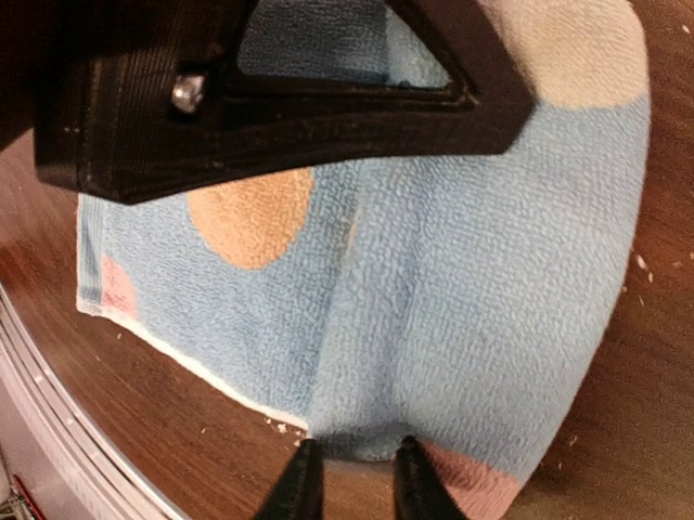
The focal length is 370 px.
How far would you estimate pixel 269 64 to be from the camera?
9.2 centimetres

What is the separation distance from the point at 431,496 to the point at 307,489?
0.087ft

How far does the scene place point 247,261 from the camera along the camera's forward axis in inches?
4.06

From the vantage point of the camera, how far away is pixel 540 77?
0.068m

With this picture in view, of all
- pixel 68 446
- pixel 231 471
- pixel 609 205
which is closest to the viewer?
pixel 609 205

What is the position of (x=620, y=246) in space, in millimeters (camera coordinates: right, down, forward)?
(60, -3, 67)

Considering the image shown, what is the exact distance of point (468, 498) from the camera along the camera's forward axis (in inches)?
3.21

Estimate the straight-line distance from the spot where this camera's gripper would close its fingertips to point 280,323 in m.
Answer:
0.043

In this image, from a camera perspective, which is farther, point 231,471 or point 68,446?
point 68,446

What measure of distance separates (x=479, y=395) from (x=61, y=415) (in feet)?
0.972

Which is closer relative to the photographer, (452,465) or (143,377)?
(452,465)

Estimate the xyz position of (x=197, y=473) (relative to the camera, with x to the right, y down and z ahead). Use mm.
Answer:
(-73, 103, 143)

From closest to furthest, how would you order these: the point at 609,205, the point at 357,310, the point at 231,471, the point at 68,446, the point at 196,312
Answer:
the point at 609,205
the point at 357,310
the point at 196,312
the point at 231,471
the point at 68,446

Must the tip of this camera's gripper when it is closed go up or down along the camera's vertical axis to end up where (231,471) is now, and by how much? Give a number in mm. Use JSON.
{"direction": "down", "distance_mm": 38}

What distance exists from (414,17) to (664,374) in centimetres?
10.8

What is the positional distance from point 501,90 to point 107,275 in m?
0.152

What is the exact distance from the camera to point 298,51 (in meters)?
0.088

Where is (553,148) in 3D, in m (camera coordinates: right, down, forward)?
(0.044, -0.024, 0.070)

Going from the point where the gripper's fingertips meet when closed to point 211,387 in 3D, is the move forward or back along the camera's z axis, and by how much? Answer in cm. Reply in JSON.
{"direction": "forward", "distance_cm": 4.0}

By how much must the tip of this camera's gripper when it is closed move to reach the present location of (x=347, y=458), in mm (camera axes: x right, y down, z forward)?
(-3, 3, 3)

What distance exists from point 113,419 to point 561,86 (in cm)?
25.1

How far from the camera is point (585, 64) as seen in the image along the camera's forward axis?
0.204 ft

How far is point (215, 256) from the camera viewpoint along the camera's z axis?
0.353 feet

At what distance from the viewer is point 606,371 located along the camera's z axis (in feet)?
0.265

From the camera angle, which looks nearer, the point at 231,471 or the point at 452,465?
the point at 452,465

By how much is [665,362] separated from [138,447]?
23.7 centimetres

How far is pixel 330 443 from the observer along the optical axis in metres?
0.095
